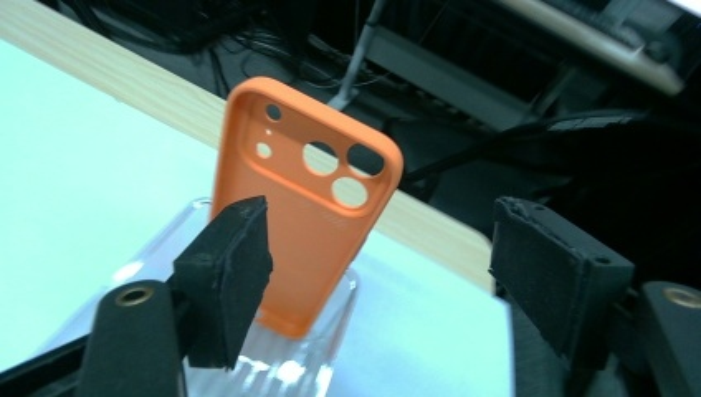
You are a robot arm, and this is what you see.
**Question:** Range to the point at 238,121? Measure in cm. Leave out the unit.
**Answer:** 14.0

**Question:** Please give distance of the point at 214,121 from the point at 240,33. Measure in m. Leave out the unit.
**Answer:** 1.636

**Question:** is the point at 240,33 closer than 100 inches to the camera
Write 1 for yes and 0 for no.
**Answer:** 1

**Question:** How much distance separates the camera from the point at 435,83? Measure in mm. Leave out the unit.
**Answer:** 1530

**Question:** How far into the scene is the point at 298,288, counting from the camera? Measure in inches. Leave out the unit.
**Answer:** 7.9

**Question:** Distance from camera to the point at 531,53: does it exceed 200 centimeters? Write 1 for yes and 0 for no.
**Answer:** 0

